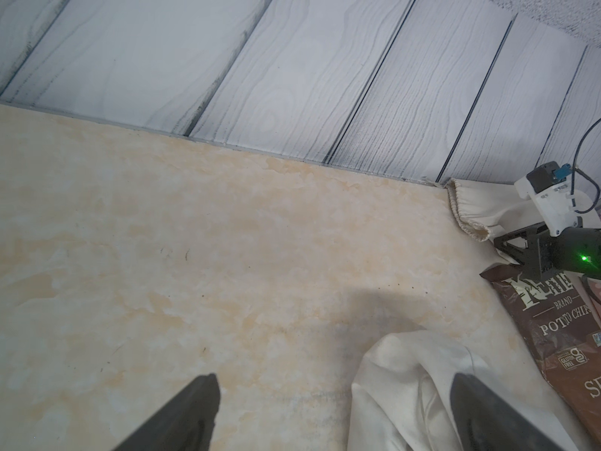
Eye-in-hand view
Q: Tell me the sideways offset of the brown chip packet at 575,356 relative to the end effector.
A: 34.6 centimetres to the right.
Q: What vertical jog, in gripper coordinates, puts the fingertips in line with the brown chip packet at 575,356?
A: 20.5 centimetres down.
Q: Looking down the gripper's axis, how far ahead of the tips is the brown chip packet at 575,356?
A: Roughly 18.1 centimetres.
